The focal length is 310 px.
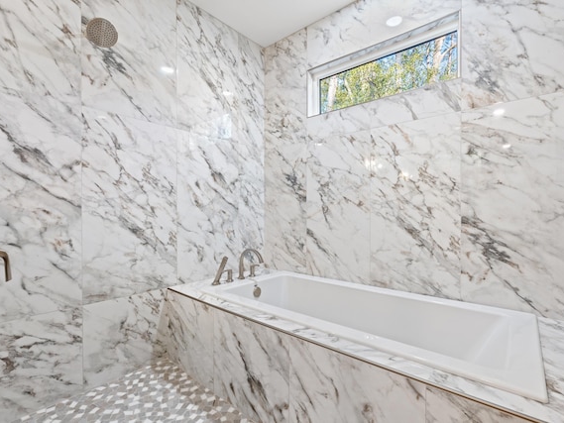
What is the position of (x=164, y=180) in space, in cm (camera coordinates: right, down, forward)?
(-82, -21, 223)

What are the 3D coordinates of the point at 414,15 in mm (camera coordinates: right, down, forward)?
(865, -1275, 2017)

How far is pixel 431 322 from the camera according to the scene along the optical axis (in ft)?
5.99

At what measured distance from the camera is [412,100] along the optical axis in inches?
79.4

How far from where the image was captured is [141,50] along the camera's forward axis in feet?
6.97

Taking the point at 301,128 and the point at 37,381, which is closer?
the point at 37,381

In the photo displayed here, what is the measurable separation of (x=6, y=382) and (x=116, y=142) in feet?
4.56

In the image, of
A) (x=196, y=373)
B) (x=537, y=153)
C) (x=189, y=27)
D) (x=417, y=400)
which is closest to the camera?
(x=417, y=400)

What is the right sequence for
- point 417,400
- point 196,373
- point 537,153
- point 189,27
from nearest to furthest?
1. point 417,400
2. point 537,153
3. point 196,373
4. point 189,27

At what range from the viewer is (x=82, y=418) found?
1636mm

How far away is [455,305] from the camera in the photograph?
1766 millimetres

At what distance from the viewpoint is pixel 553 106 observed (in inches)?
62.0

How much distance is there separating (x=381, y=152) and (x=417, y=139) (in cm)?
25

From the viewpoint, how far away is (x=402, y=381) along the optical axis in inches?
43.5

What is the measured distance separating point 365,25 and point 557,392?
231 centimetres

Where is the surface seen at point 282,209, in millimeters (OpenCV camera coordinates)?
(3, -17, 2773)

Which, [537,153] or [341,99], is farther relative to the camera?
[341,99]

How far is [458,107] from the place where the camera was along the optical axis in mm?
1841

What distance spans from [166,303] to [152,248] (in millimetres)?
405

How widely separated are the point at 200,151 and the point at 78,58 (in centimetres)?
90

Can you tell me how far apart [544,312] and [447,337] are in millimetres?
498

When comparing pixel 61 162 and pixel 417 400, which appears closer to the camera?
pixel 417 400

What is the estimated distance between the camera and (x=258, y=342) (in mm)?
1577
